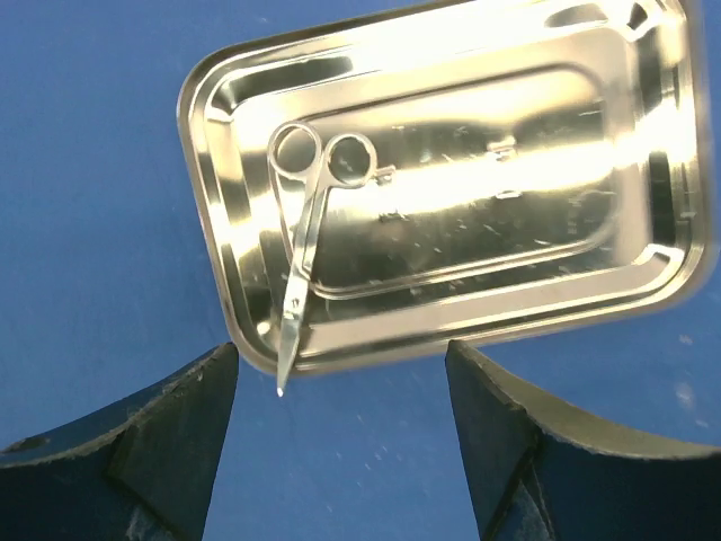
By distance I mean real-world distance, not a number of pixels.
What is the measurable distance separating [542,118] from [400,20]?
0.084 meters

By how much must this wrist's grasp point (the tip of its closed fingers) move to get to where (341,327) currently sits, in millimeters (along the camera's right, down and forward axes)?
(-5, 3, 82)

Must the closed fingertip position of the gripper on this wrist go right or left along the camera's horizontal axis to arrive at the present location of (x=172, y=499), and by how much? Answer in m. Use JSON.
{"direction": "left", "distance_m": 0.034}

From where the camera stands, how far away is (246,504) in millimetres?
246

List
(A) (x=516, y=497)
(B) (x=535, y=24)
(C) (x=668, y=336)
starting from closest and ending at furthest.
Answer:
(A) (x=516, y=497) → (B) (x=535, y=24) → (C) (x=668, y=336)

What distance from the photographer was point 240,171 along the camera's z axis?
0.724 feet

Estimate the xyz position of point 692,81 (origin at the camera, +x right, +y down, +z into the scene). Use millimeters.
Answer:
(157, -93, 210)

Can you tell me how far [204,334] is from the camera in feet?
0.765

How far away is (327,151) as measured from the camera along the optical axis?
0.717 ft

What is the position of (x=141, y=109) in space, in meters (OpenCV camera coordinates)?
(-0.114, -0.082, 0.218)

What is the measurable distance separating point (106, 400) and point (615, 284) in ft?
0.917

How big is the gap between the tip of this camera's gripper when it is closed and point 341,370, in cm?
8.9

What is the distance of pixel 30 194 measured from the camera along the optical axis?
22.6cm

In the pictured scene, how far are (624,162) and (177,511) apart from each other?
0.766 feet

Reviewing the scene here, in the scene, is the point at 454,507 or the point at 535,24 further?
the point at 454,507

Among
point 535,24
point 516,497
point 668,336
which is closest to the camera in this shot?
point 516,497

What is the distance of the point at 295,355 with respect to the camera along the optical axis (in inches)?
9.13

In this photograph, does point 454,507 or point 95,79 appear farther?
point 454,507

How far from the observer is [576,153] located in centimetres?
21.6

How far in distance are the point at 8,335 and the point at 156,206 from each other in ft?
0.364

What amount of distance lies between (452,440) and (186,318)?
0.157 metres

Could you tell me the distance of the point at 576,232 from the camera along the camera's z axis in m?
0.221

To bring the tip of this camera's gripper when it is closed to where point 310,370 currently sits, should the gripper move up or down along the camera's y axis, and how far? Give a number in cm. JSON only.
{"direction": "down", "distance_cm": 2.7}

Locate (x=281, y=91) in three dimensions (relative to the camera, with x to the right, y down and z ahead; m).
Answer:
(-0.043, -0.090, 0.215)

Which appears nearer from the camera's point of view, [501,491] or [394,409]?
[501,491]

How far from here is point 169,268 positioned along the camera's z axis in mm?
229

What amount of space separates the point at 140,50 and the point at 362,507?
26.6cm
